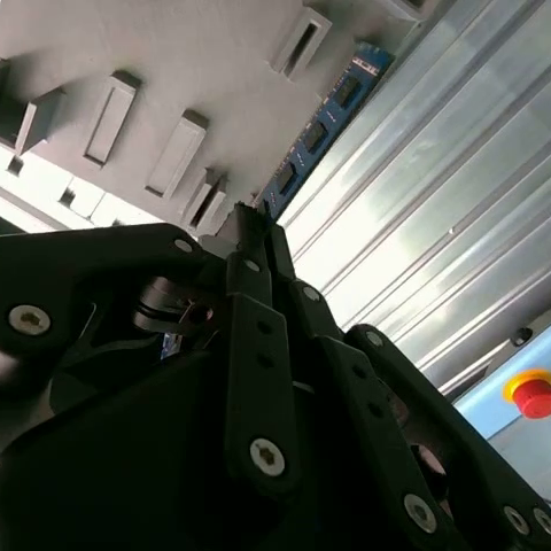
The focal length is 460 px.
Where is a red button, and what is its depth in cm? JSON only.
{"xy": [536, 397], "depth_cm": 32.2}
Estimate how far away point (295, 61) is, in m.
0.25
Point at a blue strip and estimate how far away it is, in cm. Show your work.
Pixel: (325, 121)
Edges: (267, 210), (379, 49)
Size in pixels = √((379 - 267)² + (210 - 49)²) = 196 px
Physical size ≈ 6.3 cm
Depth = focal length × physical size / size in pixels = 460 × 6.3 / 196 = 14.8 cm
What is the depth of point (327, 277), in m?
0.35
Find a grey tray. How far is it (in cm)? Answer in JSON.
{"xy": [199, 57], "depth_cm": 26.4}
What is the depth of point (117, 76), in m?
0.27
